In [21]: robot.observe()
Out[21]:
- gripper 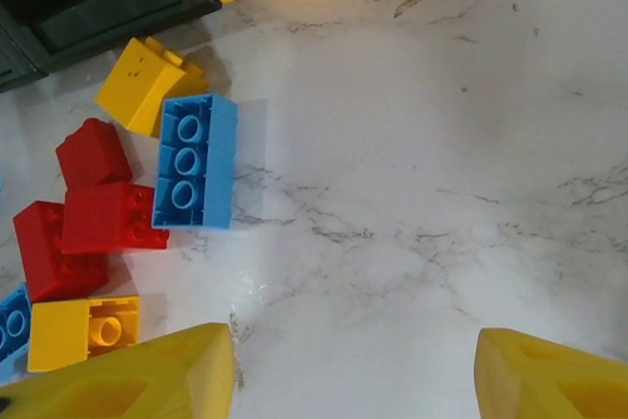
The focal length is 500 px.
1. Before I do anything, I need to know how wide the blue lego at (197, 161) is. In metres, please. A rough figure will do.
0.04
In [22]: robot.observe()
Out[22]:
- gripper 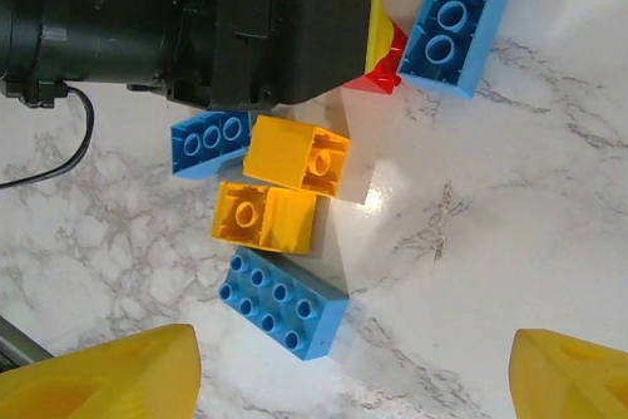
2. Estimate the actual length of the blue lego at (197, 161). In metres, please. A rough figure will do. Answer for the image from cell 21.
0.06
